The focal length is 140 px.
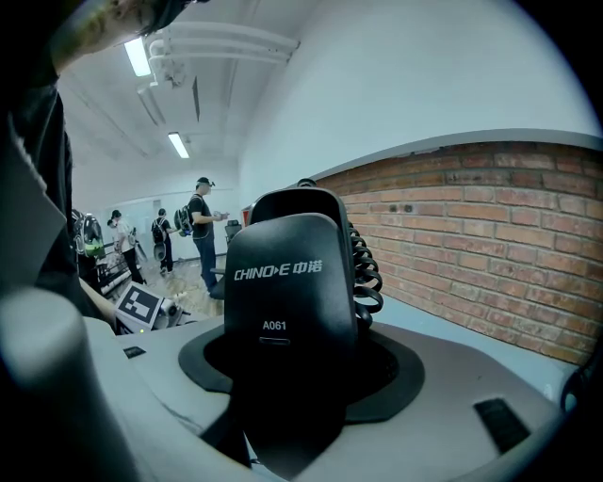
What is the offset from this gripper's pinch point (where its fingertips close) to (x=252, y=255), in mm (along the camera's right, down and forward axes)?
(-18, -45, -32)

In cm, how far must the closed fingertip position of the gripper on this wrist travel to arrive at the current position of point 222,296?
146.3

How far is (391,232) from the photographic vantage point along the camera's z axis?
59.5 cm

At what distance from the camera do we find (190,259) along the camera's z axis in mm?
3971

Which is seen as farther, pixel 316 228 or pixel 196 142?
pixel 196 142

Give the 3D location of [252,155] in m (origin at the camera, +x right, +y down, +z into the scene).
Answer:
(-0.810, -1.447, 2.128)

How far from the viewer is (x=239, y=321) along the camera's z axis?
68mm

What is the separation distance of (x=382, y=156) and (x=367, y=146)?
7.7 centimetres

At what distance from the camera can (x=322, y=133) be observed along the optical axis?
2.204 ft

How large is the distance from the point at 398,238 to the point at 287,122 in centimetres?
117.2

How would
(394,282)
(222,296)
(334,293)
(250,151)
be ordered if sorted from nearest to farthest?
(334,293)
(394,282)
(222,296)
(250,151)

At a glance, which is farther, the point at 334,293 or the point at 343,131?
the point at 343,131

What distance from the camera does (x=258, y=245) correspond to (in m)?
0.075

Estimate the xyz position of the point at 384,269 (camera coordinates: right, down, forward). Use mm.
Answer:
(423, 141, 647)

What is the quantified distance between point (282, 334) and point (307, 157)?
3.186 ft

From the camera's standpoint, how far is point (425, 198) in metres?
0.436

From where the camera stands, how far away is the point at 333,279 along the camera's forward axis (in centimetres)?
6.3

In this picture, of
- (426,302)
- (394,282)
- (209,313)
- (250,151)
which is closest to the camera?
(426,302)

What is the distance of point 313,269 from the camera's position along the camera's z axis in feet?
0.216

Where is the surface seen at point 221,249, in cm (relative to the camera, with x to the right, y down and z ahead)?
(-242.0, 26.0, 409.1)

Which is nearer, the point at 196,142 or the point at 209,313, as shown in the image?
the point at 209,313

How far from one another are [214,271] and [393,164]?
147.0cm

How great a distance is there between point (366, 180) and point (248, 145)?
102.94 inches

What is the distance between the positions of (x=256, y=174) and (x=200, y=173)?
114.67 inches

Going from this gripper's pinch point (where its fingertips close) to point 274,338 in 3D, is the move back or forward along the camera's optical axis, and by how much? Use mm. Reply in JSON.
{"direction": "back", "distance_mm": 44}

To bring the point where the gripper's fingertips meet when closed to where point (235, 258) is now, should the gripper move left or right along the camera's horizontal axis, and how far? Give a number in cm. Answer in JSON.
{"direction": "left", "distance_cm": 3.0}

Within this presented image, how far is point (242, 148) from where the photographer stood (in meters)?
2.879
